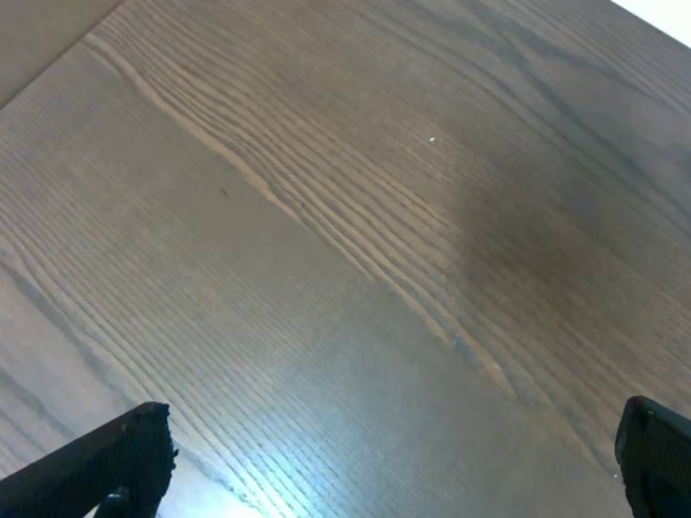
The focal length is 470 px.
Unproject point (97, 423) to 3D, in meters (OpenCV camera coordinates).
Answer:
(-0.188, 0.126, 0.371)

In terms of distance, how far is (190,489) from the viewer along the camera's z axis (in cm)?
35.2

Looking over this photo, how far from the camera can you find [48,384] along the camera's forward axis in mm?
382

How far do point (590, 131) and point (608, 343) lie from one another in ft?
0.604

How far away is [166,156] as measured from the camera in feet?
1.388

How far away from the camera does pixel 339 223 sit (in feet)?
1.290

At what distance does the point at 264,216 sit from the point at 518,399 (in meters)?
0.251

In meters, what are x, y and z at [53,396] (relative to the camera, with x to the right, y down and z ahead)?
(-0.225, 0.107, 0.379)

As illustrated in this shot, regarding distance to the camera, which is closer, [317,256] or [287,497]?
[287,497]

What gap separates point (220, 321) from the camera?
0.381 meters

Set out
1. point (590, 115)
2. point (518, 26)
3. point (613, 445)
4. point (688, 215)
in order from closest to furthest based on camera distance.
1. point (613, 445)
2. point (688, 215)
3. point (590, 115)
4. point (518, 26)

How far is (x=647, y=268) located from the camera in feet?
1.179

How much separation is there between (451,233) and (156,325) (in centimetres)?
24.9

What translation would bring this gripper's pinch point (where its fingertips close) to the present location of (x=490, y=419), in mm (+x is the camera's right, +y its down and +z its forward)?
(102, 87, 248)

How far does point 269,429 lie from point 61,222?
25.1cm

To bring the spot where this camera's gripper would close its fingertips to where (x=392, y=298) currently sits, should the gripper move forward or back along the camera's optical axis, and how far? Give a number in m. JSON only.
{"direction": "forward", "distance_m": 0.278}

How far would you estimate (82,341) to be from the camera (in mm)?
388

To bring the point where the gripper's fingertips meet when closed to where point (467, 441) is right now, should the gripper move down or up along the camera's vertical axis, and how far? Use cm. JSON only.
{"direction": "down", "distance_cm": 10.2}

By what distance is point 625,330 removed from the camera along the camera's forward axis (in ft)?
1.147

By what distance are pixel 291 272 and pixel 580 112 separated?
0.290 metres

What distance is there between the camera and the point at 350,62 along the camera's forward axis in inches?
17.00

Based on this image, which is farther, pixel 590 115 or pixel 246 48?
pixel 246 48

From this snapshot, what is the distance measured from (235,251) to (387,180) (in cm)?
14.1

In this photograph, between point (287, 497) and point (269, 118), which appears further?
point (269, 118)

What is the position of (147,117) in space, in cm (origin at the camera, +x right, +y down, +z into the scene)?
(-17.7, -12.8, 43.4)

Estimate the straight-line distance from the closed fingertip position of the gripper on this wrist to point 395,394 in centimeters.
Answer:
27.1

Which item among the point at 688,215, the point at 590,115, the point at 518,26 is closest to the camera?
the point at 688,215
